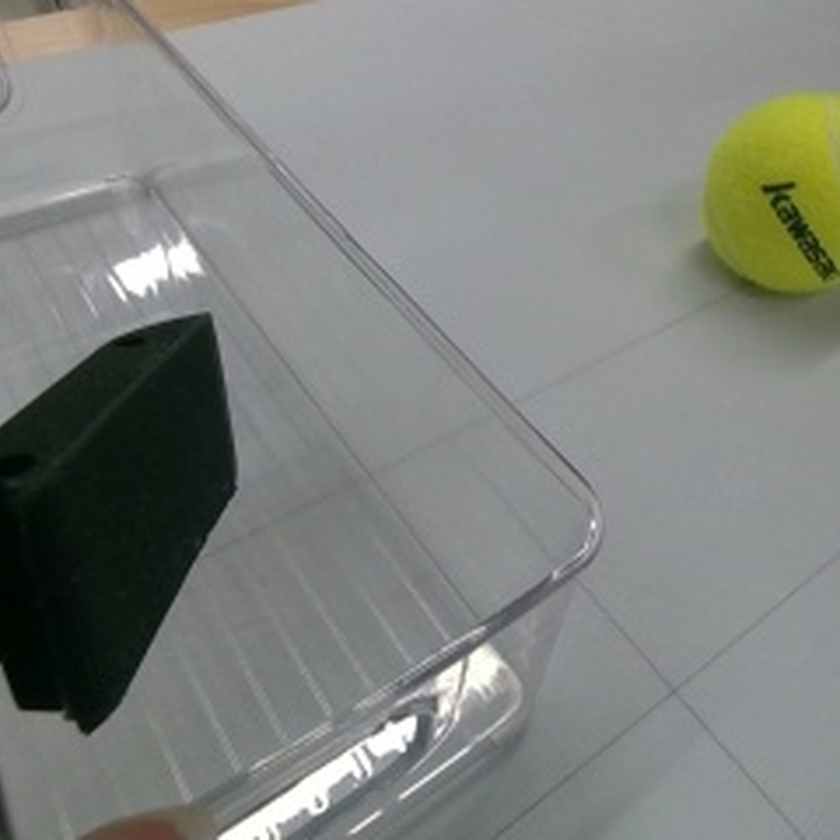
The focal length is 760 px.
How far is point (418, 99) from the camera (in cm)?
35.2
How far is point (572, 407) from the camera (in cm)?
23.1
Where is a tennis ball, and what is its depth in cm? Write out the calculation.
Position in the image: (806, 176)
Edges: (805, 92), (805, 292)
Size in the image = 292 − 92 = 200 px
Actual size ≈ 6.4 cm
Distance = focal length × actual size ÷ size in the image = 760 × 6.4 ÷ 200 = 24.3 cm
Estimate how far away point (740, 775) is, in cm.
16.3
